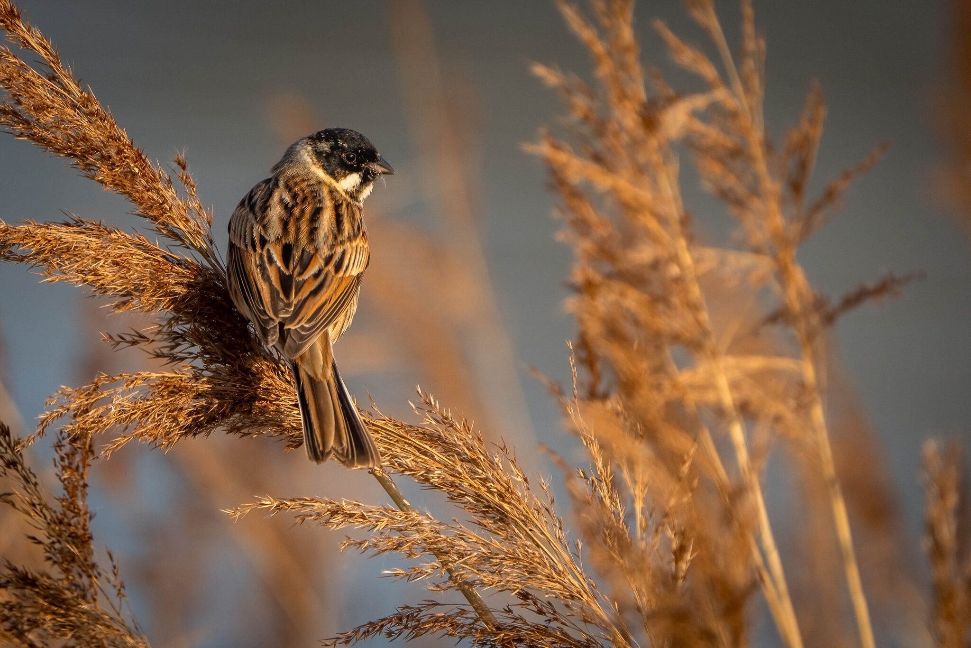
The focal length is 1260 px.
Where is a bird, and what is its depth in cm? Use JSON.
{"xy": [309, 277], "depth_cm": 52.1}
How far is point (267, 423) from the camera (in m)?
0.442
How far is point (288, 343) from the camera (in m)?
0.467
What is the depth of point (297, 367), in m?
0.454
